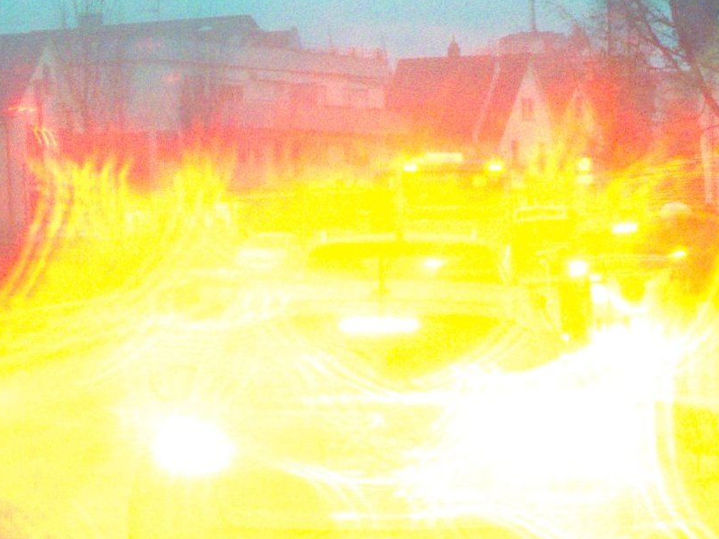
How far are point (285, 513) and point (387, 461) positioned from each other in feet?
1.22

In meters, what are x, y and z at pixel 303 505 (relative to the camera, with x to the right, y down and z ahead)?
(-0.18, 0.75, 9.65)

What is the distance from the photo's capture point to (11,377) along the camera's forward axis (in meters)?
33.8

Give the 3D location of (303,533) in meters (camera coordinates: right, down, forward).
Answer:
(-0.18, 0.84, 9.66)

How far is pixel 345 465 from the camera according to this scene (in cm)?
966

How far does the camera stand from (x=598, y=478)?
9.73m

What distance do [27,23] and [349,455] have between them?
3294 cm

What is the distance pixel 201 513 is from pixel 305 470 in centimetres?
37

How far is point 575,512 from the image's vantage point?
969 cm

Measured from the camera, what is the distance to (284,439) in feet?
31.8

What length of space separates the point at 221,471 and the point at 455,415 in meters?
0.78

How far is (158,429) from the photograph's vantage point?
9.70m

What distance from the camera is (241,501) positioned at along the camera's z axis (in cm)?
971

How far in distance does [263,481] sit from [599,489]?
1.08 metres

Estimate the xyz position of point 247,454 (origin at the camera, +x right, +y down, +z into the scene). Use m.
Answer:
(-0.36, 0.60, 9.76)

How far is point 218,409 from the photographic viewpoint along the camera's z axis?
9947 millimetres

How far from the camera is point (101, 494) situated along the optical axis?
383 inches

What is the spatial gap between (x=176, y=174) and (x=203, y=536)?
2480 inches
